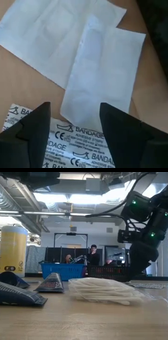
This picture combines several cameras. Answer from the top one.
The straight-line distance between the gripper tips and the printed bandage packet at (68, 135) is 25 mm.
